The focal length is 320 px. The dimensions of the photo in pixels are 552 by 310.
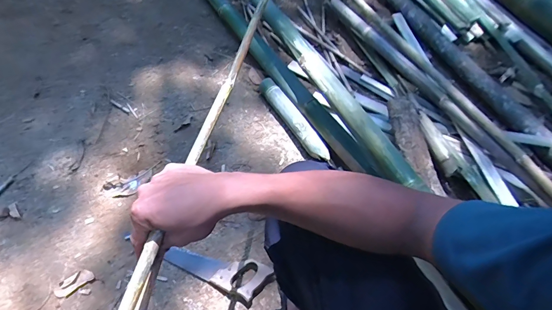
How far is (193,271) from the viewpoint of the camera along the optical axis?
2.703 feet

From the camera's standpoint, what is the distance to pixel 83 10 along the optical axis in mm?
1463

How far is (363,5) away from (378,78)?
0.368 meters

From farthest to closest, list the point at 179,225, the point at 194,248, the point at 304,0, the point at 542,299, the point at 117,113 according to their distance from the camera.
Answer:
the point at 304,0
the point at 117,113
the point at 194,248
the point at 179,225
the point at 542,299

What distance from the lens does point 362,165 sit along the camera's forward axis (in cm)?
91.2

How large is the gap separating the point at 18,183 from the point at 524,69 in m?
1.939

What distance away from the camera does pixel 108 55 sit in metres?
1.297

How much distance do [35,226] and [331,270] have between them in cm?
90.2

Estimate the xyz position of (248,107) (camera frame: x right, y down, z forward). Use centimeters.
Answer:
(-9.7, -17.1, 114.9)

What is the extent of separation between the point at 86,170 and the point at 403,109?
1.020 meters

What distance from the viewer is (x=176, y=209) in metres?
0.324

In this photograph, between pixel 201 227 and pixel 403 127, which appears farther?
pixel 403 127

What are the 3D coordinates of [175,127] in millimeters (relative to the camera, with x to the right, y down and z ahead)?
(-332, -92, 1064)

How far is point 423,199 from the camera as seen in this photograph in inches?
14.24

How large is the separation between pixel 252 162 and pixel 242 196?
2.342 ft

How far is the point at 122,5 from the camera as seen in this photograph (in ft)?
4.855

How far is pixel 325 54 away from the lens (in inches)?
52.29

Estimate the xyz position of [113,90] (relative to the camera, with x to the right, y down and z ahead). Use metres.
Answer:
(-0.598, -0.239, 1.180)

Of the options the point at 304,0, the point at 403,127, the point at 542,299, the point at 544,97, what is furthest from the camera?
the point at 304,0

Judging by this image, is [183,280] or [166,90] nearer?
[183,280]

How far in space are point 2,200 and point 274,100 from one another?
885mm

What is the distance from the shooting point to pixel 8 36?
138.5cm

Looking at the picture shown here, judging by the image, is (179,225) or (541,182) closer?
(179,225)
